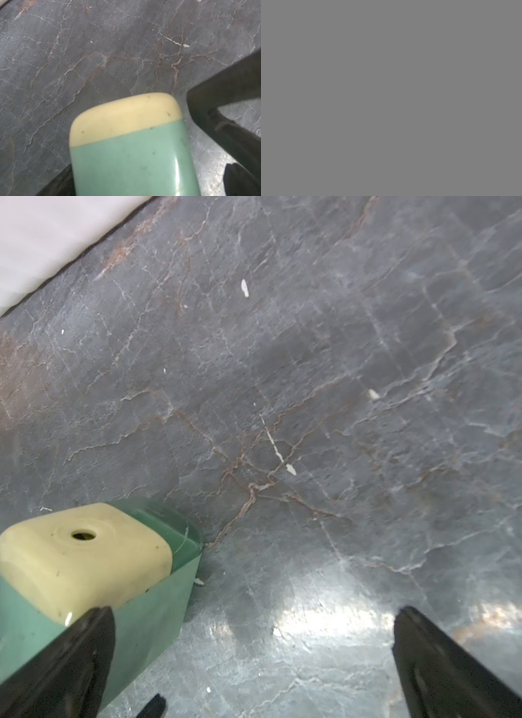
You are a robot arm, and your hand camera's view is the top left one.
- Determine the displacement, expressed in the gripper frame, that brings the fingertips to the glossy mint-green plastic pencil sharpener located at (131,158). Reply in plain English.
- Approximately 0.8 centimeters left, 2.9 centimeters up and 1.6 centimeters back.
